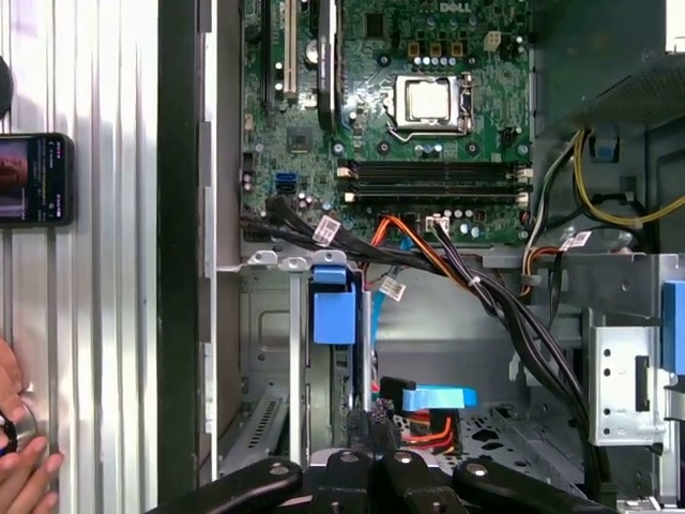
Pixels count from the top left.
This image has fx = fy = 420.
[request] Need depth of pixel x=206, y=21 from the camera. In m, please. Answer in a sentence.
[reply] The camera sees pixel x=206, y=21 at a depth of 0.205 m.
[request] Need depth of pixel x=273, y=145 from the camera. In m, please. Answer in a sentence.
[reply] The camera sees pixel x=273, y=145 at a depth of 0.356 m.
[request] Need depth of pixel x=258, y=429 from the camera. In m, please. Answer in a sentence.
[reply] The camera sees pixel x=258, y=429 at a depth of 0.291 m.
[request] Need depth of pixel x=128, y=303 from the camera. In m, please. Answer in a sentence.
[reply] The camera sees pixel x=128, y=303 at a depth of 0.373 m.
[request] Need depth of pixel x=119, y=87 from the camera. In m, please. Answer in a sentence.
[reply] The camera sees pixel x=119, y=87 at a depth of 0.374 m.
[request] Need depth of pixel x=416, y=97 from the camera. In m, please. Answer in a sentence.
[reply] The camera sees pixel x=416, y=97 at a depth of 0.354 m.
